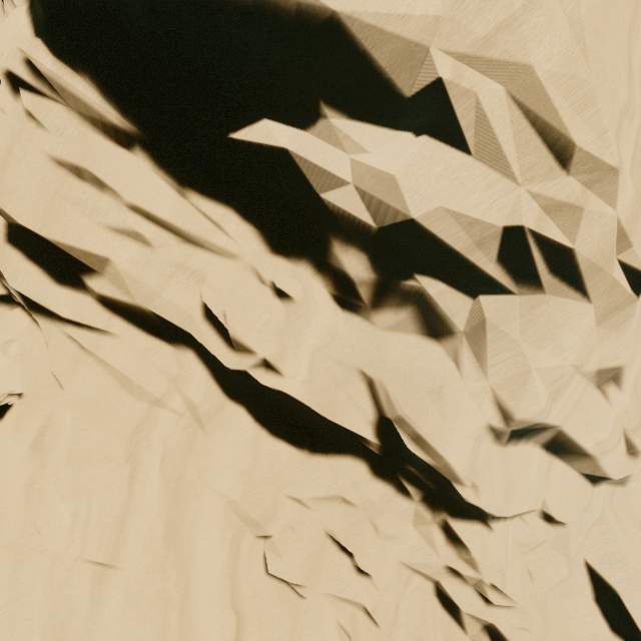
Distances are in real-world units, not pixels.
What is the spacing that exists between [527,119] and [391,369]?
400 cm

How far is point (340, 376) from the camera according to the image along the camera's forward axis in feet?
20.1

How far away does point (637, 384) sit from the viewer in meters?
6.70

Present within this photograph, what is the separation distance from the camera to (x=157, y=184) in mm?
5805

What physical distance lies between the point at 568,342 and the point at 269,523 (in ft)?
24.7

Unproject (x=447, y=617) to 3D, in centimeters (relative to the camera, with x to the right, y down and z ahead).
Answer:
(330, 774, 835)

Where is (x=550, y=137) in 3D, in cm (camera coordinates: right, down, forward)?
(284, -226, 396)

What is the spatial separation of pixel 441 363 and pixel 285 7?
18.0 feet

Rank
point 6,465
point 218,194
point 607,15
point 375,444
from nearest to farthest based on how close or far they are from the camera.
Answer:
point 607,15
point 218,194
point 375,444
point 6,465

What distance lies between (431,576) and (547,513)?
10.4ft

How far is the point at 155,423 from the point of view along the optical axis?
7.73 meters

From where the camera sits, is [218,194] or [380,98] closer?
[380,98]

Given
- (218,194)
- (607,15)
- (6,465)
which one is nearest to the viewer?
(607,15)

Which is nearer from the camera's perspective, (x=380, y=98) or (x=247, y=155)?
(x=380, y=98)

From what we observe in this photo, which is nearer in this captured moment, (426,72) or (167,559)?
(426,72)

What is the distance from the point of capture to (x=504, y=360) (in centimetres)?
524

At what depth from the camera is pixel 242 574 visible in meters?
8.21

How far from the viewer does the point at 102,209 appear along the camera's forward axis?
19.5 feet

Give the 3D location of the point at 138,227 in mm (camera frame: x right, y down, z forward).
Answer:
(-3365, -1715, 5934)

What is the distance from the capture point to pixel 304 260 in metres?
6.20

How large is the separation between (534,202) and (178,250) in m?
5.91

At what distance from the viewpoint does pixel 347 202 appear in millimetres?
5035

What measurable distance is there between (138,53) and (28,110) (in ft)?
9.28
